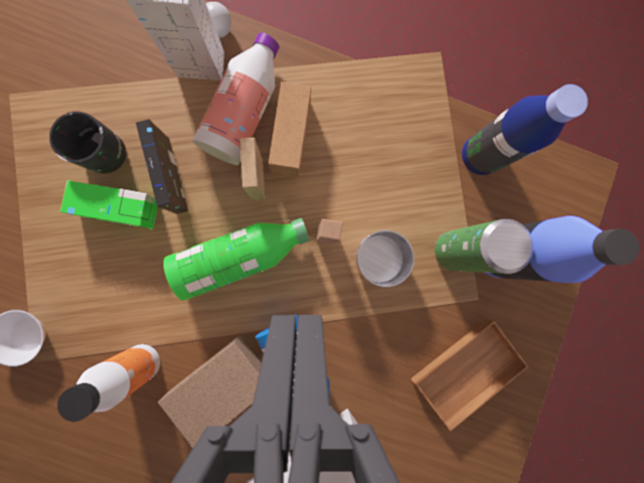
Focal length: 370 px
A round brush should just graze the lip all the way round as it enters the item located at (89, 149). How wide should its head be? Approx. 5.3 cm.
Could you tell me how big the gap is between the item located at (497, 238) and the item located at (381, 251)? Approx. 4.0 cm.
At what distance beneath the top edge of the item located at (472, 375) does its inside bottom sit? Approx. 1.9 cm.
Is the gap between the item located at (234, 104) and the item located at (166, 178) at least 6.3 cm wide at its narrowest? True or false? False.
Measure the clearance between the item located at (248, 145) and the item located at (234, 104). Approx. 0.5 cm.
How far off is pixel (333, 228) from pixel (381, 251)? Approx. 10.5 cm.
